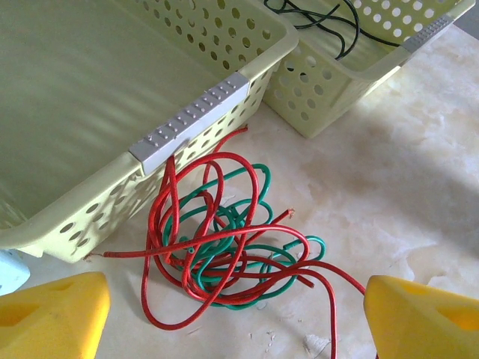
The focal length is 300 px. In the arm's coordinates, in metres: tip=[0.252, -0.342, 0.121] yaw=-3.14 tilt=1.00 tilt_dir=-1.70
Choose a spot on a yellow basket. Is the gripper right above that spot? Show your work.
Yellow basket: at (97, 72)
Going straight down, the gripper lands at: (202, 320)
Gap right in the picture ≈ -0.106 m
Gap up in the picture ≈ 0.193 m
Picture right, in the arm's axes = (cos(yaw), sin(yaw)) = (cos(-3.14), sin(-3.14)) = (-1.000, -0.002)
Picture up, in the arm's axes = (-sin(yaw), cos(yaw)) = (0.002, -1.000)
Move = gap right · picture right + gap up · picture up = -0.106 · (-1.000, -0.002) + 0.193 · (0.002, -1.000) = (0.106, -0.193) m
Goal = tip + move = (0.252, -0.342) + (0.106, -0.193) = (0.358, -0.535) m
Distance to move = √(0.106² + (-0.193)²) = 0.220 m
Lined up (within 0.02 m)? 0.220 ≥ 0.02, so no
